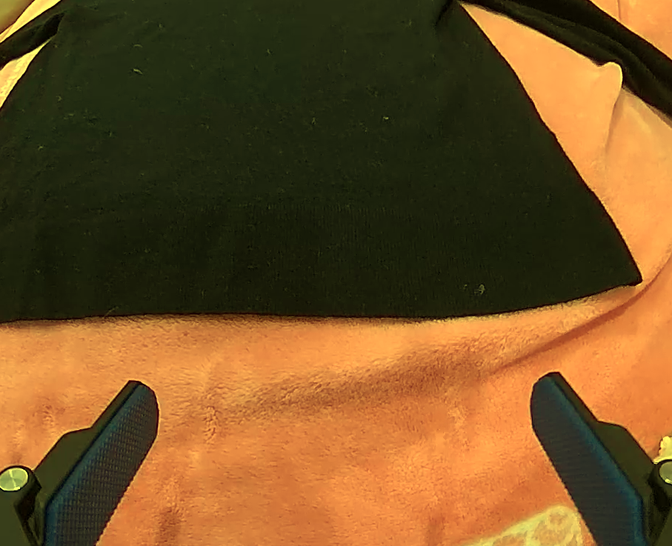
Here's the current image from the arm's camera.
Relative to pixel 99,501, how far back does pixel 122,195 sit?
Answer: That's about 14.5 cm.
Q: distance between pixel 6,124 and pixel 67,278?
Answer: 16.7 cm or so.
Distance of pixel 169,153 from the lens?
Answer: 23.6 cm, roughly.
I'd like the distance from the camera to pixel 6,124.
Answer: Its depth is about 26.1 cm.
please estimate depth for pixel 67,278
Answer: Its depth is about 20.2 cm.
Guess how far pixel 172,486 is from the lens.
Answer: Approximately 16.6 cm.
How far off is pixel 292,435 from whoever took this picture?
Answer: Looks like 17.9 cm.
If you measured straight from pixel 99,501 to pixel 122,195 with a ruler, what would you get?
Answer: It comes to 18.1 cm.
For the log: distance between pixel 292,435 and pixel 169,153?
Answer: approx 16.2 cm
